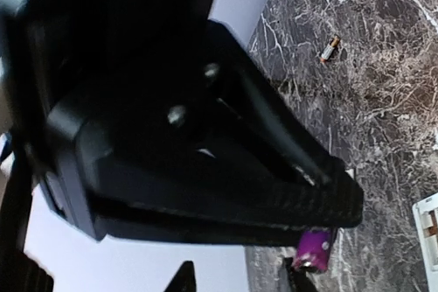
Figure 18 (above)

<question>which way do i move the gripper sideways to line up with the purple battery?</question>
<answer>right</answer>
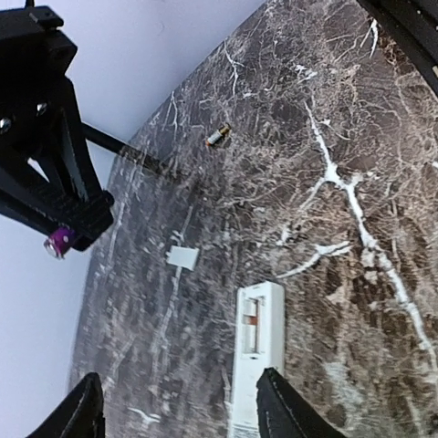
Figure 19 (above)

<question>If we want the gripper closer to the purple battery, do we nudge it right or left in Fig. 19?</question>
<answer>left</answer>
